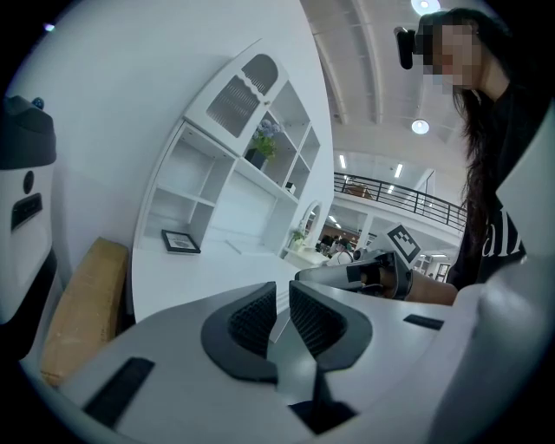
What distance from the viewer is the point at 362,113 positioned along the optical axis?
346.3 centimetres

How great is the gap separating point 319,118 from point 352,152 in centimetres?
380.5

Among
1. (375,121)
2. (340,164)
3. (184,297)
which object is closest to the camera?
(184,297)

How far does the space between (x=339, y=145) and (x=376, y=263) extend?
576.3cm

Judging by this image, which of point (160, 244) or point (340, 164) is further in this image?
point (340, 164)

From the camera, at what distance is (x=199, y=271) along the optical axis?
0.457 metres

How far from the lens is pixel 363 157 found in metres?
4.319

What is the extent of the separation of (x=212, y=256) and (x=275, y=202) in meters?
0.824

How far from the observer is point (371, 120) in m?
3.497

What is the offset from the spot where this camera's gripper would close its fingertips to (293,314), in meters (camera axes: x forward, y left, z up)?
(-0.012, -0.004, -0.027)

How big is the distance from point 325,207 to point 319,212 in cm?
50.6

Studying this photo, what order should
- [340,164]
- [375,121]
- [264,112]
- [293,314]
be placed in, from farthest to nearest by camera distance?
[340,164] > [375,121] > [264,112] > [293,314]

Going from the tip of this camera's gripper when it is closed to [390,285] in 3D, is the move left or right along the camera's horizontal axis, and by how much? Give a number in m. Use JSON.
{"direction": "right", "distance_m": 0.130}

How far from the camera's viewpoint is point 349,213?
183.58 inches

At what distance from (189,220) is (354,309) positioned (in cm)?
87.2

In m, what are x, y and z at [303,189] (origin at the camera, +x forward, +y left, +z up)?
(1.162, -0.218, 0.282)

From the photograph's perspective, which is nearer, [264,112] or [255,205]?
[264,112]

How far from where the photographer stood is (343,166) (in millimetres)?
5042

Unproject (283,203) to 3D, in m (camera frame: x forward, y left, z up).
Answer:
(1.257, -0.039, 0.165)

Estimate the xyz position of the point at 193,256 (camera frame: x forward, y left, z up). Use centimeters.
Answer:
(53.4, 39.4, -16.6)

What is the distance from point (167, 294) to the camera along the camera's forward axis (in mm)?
272

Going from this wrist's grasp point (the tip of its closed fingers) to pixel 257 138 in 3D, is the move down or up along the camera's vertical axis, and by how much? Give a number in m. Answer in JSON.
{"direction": "up", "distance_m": 0.506}

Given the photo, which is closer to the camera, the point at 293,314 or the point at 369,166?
the point at 293,314

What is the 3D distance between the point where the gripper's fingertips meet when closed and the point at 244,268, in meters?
0.634

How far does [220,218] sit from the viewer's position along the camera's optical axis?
0.889m

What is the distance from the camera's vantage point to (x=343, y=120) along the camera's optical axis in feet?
13.555

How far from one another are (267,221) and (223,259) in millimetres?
696
